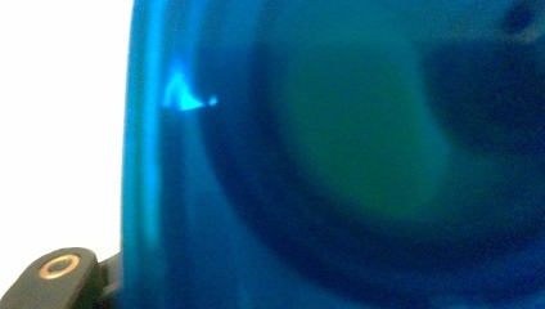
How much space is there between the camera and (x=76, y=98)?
206 mm

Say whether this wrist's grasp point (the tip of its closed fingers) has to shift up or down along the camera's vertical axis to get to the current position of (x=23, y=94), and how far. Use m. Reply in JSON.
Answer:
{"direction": "up", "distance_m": 0.052}

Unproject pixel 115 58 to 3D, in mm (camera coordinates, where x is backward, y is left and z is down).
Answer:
(-209, 119, -73)

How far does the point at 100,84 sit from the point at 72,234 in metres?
0.110

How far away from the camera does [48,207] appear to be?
19.6 cm

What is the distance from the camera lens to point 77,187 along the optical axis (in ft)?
0.649

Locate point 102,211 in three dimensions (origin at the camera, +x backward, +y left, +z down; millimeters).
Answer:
(-195, 120, 40)

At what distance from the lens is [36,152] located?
20.1 cm

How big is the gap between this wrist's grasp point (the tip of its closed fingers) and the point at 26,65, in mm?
231

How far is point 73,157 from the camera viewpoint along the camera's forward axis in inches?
7.89

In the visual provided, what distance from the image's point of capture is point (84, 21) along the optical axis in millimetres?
214

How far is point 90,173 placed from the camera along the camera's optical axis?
19.9 cm

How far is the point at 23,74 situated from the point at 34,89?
0.049ft

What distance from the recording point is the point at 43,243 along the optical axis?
0.633 ft

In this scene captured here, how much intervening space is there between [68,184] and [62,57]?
0.097 meters

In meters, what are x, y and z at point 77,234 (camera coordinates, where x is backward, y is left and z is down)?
(-0.194, 0.136, 0.056)

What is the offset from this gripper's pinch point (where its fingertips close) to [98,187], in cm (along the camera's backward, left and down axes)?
(-8.4, 13.4, 1.6)

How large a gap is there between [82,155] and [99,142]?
0.015 meters

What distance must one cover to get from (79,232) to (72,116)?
0.276 ft

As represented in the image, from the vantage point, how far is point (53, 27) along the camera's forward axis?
0.701 ft

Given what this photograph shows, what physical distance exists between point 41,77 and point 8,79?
0.081 feet
